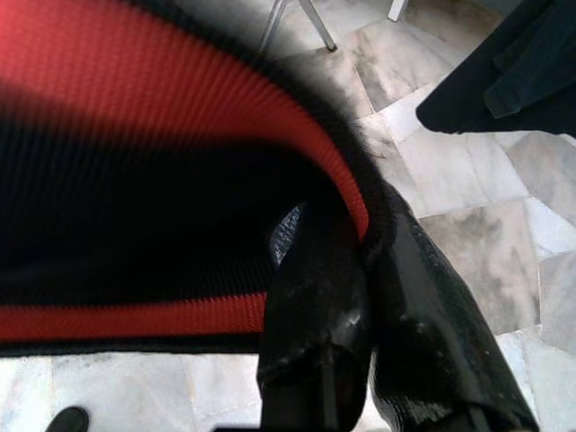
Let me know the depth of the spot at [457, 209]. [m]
I'd say 0.978 m.
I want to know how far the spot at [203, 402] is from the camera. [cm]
The camera is 75.2 cm from the spot at [203, 402].
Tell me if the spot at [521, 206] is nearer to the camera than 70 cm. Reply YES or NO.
NO
